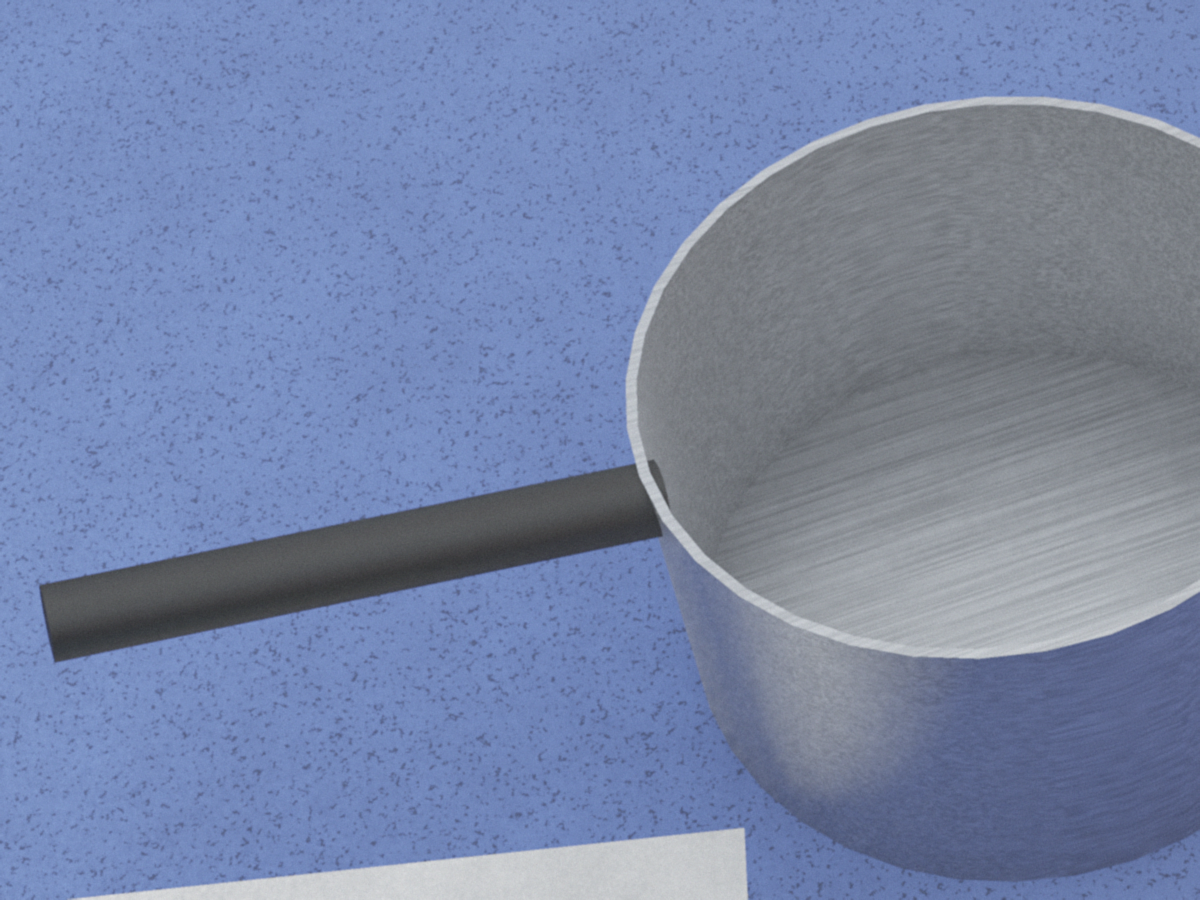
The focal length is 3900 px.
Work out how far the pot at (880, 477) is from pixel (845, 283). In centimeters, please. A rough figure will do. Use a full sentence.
The Euclidean distance from the pot at (880, 477) to pixel (845, 283) measures 6 cm.
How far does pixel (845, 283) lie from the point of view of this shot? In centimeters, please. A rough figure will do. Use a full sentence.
The estimated depth of pixel (845, 283) from the camera is 118 cm.
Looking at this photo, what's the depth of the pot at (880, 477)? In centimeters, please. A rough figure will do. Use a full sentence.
From the viewpoint of this photo, the pot at (880, 477) is 120 cm away.
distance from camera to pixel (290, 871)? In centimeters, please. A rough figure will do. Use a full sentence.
Measured from the camera, pixel (290, 871) is 115 cm away.
